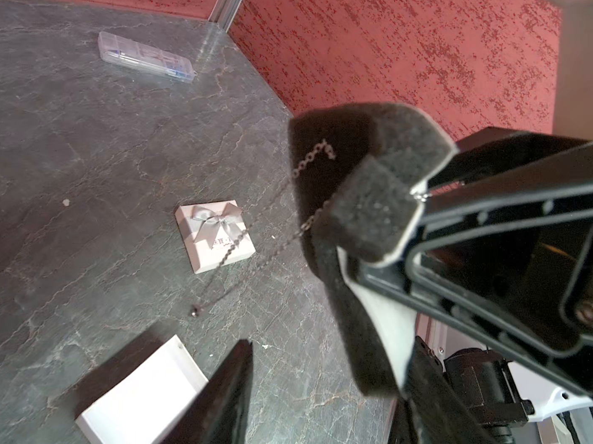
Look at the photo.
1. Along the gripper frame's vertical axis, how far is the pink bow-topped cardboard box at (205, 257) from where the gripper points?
4.6 inches down.
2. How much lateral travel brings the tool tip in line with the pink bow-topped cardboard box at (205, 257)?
5.2 inches left.
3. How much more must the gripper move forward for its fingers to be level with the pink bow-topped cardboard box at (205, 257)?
7.4 inches.
